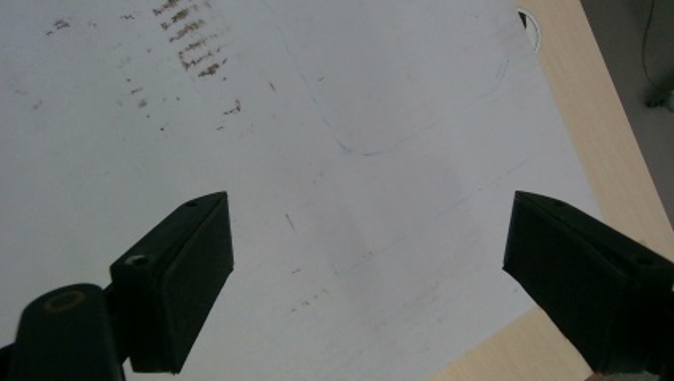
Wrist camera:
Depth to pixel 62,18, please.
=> 24 centimeters
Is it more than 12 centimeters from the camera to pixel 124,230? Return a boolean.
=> true
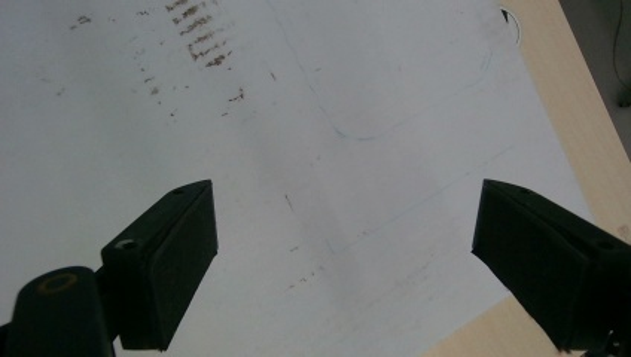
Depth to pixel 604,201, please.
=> 35 centimeters
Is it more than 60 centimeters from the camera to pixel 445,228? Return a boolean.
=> false
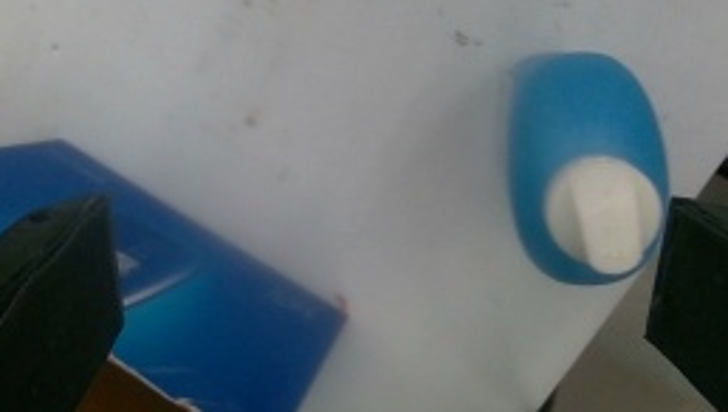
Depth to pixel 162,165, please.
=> 42 centimeters
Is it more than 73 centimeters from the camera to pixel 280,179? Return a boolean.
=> false
